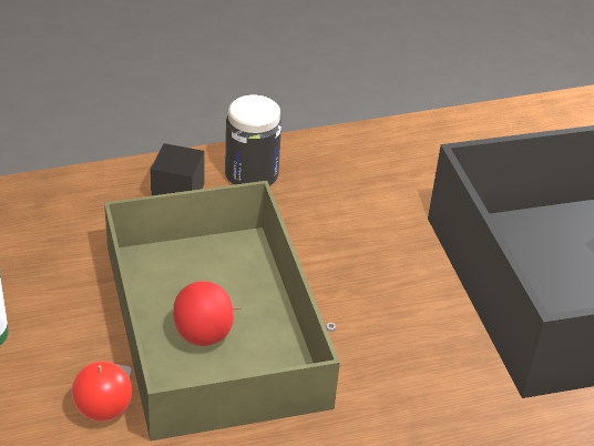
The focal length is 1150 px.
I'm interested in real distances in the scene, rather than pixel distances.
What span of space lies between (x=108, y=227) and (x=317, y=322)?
0.948 feet

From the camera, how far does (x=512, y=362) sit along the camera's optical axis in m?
1.283

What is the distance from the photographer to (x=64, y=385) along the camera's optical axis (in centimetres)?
124.3

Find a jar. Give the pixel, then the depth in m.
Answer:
(253, 140), 1.445 m

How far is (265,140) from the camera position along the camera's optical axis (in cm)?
145.0

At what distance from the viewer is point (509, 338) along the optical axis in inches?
50.51

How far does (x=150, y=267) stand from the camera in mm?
1383

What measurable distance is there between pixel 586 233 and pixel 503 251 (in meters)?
0.252

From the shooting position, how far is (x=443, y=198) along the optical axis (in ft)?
4.656

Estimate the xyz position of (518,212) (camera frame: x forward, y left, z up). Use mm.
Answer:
(1500, -283, 14)

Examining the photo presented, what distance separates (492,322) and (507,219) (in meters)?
0.209

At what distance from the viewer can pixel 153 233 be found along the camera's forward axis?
1.406 m

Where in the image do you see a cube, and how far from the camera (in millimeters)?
[177,170], 1442 millimeters

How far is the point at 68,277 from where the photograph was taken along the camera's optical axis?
136.6cm

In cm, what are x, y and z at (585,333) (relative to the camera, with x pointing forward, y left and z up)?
(122.2, -30.0, -11.5)
